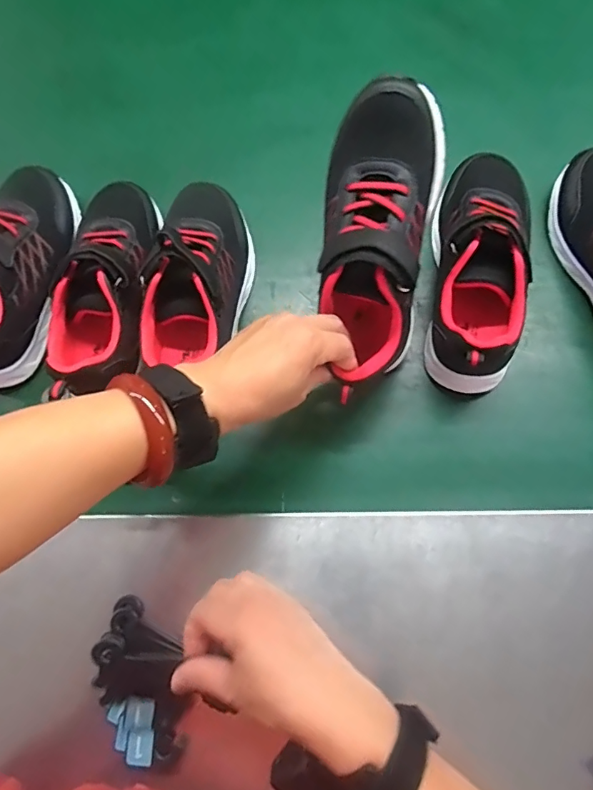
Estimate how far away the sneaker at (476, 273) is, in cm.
42.8
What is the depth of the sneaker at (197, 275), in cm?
43.4
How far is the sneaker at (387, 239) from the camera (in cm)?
36.7
